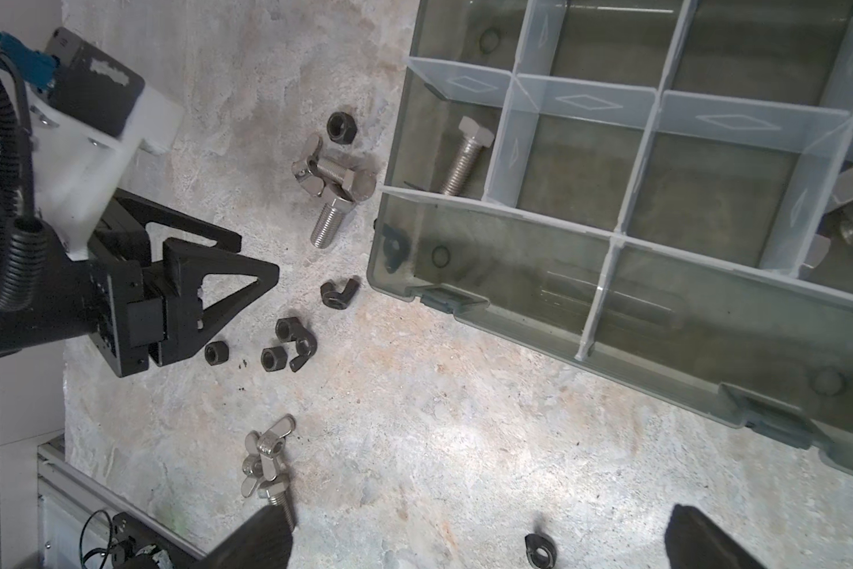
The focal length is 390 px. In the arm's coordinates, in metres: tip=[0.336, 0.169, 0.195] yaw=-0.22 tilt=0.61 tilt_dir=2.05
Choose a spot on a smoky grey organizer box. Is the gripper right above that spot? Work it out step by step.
Smoky grey organizer box: at (638, 264)
Spot straight below the gripper: (581, 382)
Error right in the picture ~ 0.035 m
Error up in the picture ~ 0.070 m
Picture right, in the arm's axes = (cos(yaw), sin(yaw)) = (cos(-0.22), sin(-0.22)) = (0.976, -0.218)
Picture up, in the arm's axes = (-sin(yaw), cos(yaw)) = (0.218, 0.976)
Move = error right * picture right + error up * picture up = 0.035 * (0.976, -0.218) + 0.070 * (0.218, 0.976) = (0.049, 0.061) m
New position = tip + move = (0.336, 0.169) + (0.049, 0.061) = (0.385, 0.230) m
Length of the move = sqrt(0.049**2 + 0.061**2) = 0.078 m
Lined up (within 0.02 m)? 0.078 >= 0.02, so no
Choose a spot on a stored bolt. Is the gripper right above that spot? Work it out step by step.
Stored bolt: at (339, 204)
Spot straight below the gripper: (581, 382)
Error right in the picture ~ -0.182 m
Error up in the picture ~ 0.122 m
Picture right, in the arm's axes = (cos(yaw), sin(yaw)) = (cos(-0.22), sin(-0.22)) = (0.976, -0.218)
Picture up, in the arm's axes = (-sin(yaw), cos(yaw)) = (0.218, 0.976)
Move = error right * picture right + error up * picture up = -0.182 * (0.976, -0.218) + 0.122 * (0.218, 0.976) = (-0.151, 0.159) m
New position = tip + move = (0.336, 0.169) + (-0.151, 0.159) = (0.185, 0.328) m
Length of the move = sqrt((-0.151)**2 + 0.159**2) = 0.219 m
Lined up (within 0.02 m)? 0.219 >= 0.02, so no
